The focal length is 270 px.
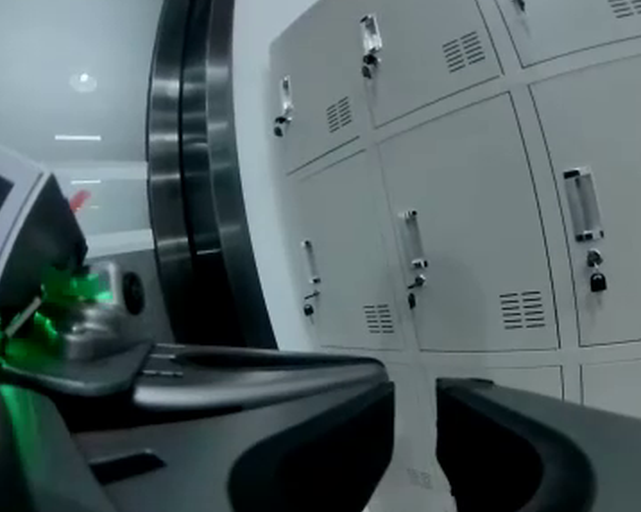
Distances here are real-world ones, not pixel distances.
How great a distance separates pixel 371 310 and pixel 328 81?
1.710 feet

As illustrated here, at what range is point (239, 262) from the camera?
2.225ft

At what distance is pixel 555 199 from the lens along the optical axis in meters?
0.28

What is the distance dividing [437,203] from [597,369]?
1.256 ft

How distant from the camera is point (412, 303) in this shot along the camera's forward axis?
0.48m

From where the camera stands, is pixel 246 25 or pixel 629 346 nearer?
pixel 629 346

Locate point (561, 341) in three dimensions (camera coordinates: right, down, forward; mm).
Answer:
(352, 138, 290)

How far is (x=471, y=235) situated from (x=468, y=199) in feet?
0.19

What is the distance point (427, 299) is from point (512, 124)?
0.33 metres

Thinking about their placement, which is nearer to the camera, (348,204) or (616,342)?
(616,342)

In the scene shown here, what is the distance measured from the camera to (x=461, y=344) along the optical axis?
42.1 cm

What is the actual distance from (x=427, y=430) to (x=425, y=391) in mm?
111

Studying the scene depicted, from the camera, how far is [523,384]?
34.2 cm

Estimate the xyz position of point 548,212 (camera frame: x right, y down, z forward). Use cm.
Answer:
(31.6, -6.4, 28.6)

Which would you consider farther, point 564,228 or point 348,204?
point 348,204

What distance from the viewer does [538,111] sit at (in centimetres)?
27.3

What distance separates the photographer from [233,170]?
0.69m

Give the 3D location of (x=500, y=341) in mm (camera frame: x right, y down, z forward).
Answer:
(287, 147, 366)

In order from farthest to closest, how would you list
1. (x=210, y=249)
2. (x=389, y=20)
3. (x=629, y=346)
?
(x=210, y=249)
(x=389, y=20)
(x=629, y=346)

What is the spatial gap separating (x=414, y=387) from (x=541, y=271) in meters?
0.36

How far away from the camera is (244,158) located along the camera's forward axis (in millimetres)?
700

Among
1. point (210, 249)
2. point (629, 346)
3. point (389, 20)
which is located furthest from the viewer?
point (210, 249)

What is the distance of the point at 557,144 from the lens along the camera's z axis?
0.856ft
